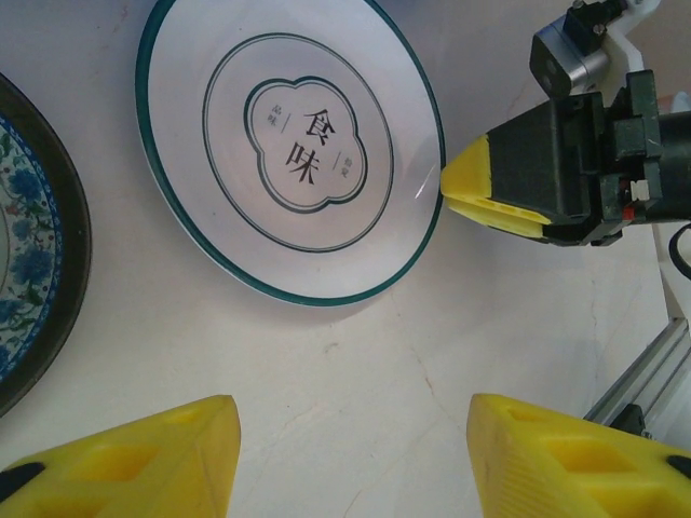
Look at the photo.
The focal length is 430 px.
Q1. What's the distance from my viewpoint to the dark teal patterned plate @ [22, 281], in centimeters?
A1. 15 centimeters

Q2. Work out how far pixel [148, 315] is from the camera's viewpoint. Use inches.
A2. 7 inches

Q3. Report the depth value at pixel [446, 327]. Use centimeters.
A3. 29 centimeters

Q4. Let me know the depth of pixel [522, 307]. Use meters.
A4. 0.34 meters

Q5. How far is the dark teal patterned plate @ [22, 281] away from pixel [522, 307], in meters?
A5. 0.32 meters

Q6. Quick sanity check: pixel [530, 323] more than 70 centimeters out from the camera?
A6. no

